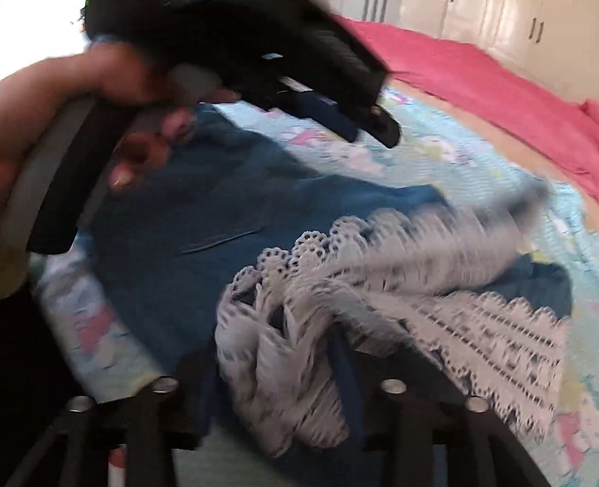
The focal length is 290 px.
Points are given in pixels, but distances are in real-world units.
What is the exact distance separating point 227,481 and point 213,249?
125 mm

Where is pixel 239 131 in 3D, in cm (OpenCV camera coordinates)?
(-5.1, -9.9, 24.0)

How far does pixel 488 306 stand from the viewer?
0.493 feet

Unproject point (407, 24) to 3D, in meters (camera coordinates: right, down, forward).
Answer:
(1.002, -1.946, 1.924)

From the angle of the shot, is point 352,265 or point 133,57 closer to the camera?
point 133,57

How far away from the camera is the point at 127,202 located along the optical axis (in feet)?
0.549

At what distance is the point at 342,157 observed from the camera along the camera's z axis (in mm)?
283

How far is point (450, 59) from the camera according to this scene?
57.6 centimetres

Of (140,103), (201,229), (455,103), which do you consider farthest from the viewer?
(455,103)

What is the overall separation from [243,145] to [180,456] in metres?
0.225

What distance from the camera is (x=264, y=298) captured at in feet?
0.383

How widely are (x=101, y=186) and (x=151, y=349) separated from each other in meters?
0.080

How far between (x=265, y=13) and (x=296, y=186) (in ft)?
0.472

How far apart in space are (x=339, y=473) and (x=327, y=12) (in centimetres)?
18.3

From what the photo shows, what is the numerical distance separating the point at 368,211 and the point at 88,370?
210 mm

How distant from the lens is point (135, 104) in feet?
0.295

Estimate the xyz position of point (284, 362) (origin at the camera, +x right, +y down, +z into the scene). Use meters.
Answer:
(-0.005, 0.044, 0.102)

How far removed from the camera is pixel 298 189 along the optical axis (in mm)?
208

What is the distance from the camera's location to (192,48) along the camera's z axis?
0.079 metres

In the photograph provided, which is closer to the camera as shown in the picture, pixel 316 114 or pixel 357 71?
pixel 357 71

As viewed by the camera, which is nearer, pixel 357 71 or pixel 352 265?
pixel 357 71

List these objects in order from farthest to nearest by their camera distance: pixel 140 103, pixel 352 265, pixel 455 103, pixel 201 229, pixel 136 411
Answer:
1. pixel 455 103
2. pixel 201 229
3. pixel 352 265
4. pixel 140 103
5. pixel 136 411

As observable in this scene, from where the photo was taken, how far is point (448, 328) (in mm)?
130
